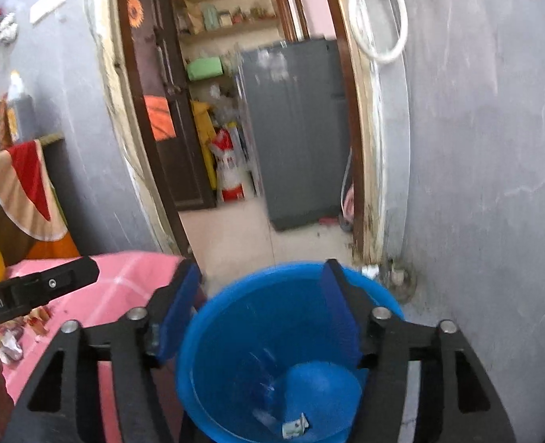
shallower of the blue bucket seen at [222, 309] and pixel [139, 33]: The blue bucket seen at [222, 309]
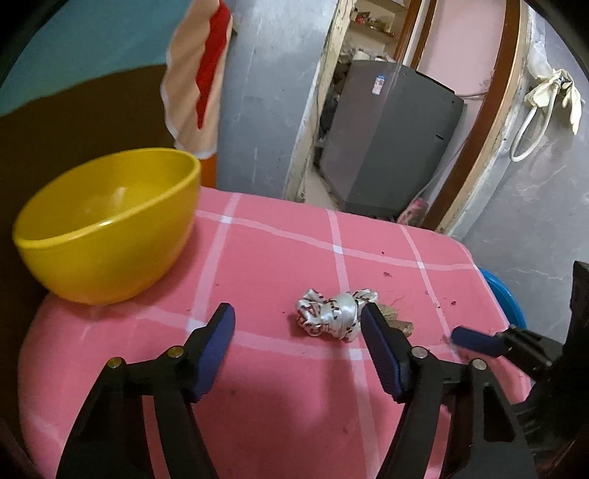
shallower of the crumpled wrapper seen at [327, 318] and the pink tablecloth seen at [276, 265]: The crumpled wrapper
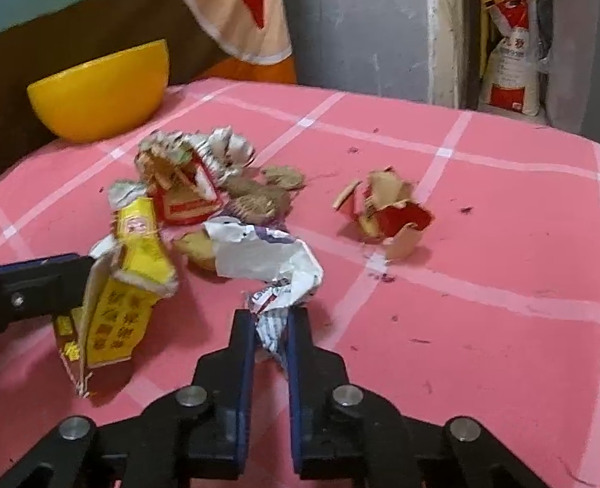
shallower of the yellow bowl seen at [101, 95] and the torn red scrap seen at [389, 212]: The torn red scrap
